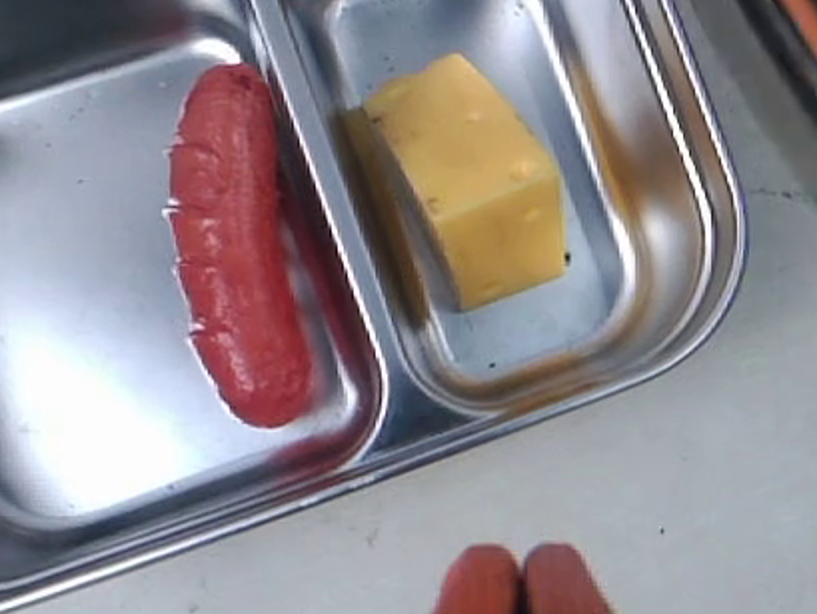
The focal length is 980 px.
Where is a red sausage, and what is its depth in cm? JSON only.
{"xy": [246, 327], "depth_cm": 25.2}
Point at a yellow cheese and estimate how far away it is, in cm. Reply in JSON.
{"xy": [474, 165], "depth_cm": 25.0}
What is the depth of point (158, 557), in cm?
21.3
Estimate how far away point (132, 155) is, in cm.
28.1
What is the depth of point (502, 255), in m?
0.26
